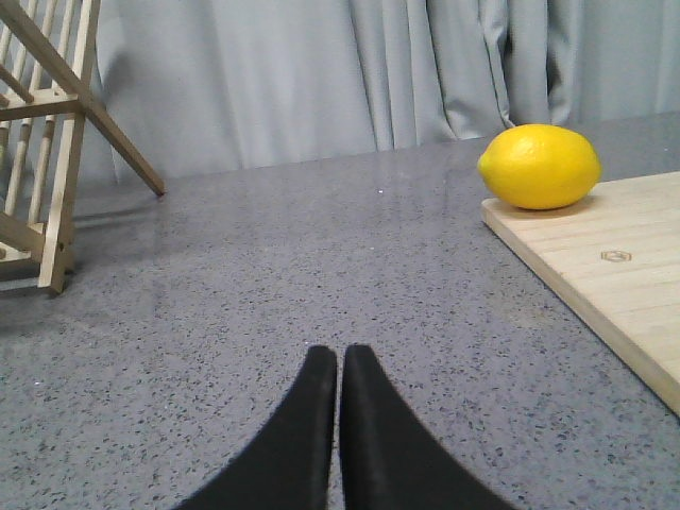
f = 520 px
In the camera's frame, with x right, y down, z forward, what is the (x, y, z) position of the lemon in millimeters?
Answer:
(138, -48, 371)
